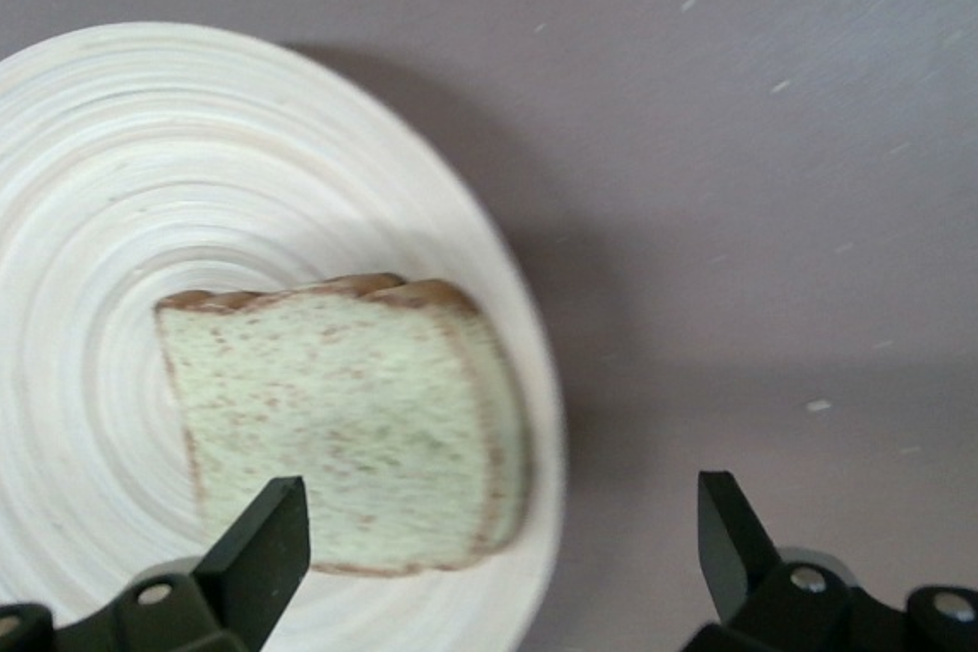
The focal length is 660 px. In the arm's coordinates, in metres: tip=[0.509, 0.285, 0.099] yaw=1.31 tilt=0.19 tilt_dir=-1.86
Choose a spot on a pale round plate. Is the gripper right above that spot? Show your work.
Pale round plate: pixel (176, 157)
Spot straight below the gripper: (544, 407)
Offset right in the picture ≈ -0.139 m
Offset up in the picture ≈ 0.085 m
Picture right, in the arm's axes = (cos(yaw), sin(yaw)) = (cos(1.31), sin(1.31)) = (0.258, 0.966)
Picture up, in the arm's axes = (-sin(yaw), cos(yaw)) = (-0.966, 0.258)
Move = offset right * picture right + offset up * picture up = -0.139 * (0.258, 0.966) + 0.085 * (-0.966, 0.258) = (-0.118, -0.112) m
New position = tip + move = (0.509, 0.285) + (-0.118, -0.112) = (0.391, 0.173) m
Length of the move = sqrt((-0.118)^2 + (-0.112)^2) = 0.163 m
Lined up (within 0.02 m)? 0.163 >= 0.02, so no
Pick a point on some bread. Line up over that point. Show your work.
Bread: pixel (366, 386)
Spot straight below the gripper: (544, 407)
Offset right in the picture ≈ -0.060 m
Offset up in the picture ≈ 0.007 m
Picture right, in the arm's axes = (cos(yaw), sin(yaw)) = (cos(1.31), sin(1.31)) = (0.258, 0.966)
Picture up, in the arm's axes = (-sin(yaw), cos(yaw)) = (-0.966, 0.258)
Move = offset right * picture right + offset up * picture up = -0.060 * (0.258, 0.966) + 0.007 * (-0.966, 0.258) = (-0.022, -0.056) m
New position = tip + move = (0.509, 0.285) + (-0.022, -0.056) = (0.487, 0.229) m
Length of the move = sqrt((-0.022)^2 + (-0.056)^2) = 0.060 m
Lined up to begin with (within 0.02 m)? 0.060 >= 0.02, so no
